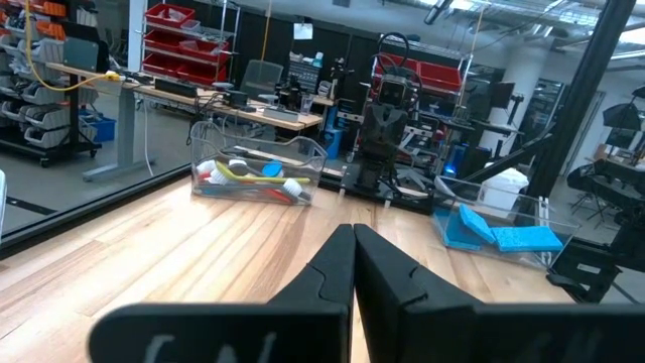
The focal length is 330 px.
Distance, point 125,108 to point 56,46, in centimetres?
54.7
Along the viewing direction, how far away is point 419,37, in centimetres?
457.4
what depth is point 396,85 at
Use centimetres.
59.2
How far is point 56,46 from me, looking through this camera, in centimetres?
220.8
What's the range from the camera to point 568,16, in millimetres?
4373
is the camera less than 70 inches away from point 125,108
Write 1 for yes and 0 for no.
0
